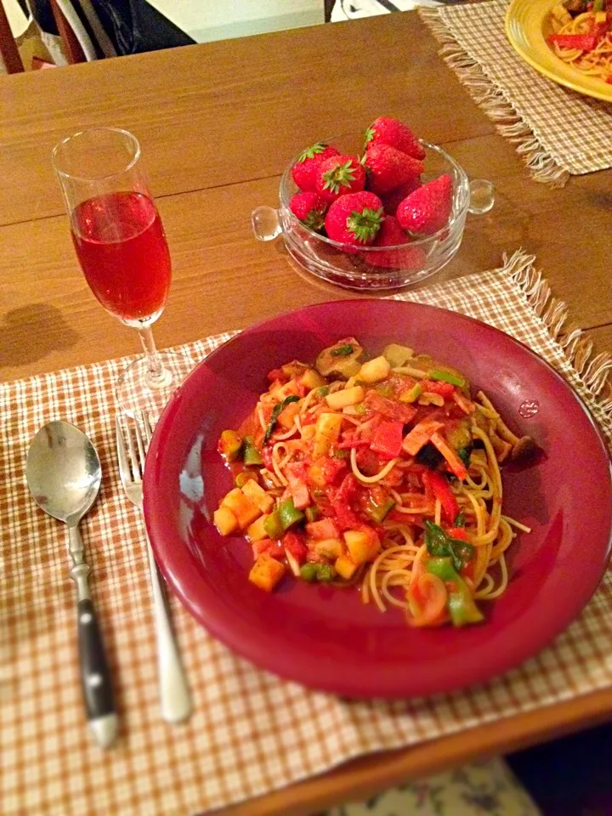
> The silver fork near (161, 610) — depth (cm)?
~51.9 cm
> Compare the depth of the glass bowl near (371, 257) and the champagne flute near (121, 252); which is closer to the camera?
The champagne flute
> Which one is deeper in the image, pixel (391, 249) or the metal spoon near (69, 504)?
Pixel (391, 249)
> camera to pixel (149, 227) distance pls
(Unit: cm)
~58.2 cm
> Quick one: depth of pixel (116, 220) (cm)?
~57.8 cm
> How distant is the champagne flute near (121, 252) from the silver fork near (161, 610) (cm)?
~20.5 cm
> Find the depth of pixel (561, 53). (Unit: cm)
~87.1 cm
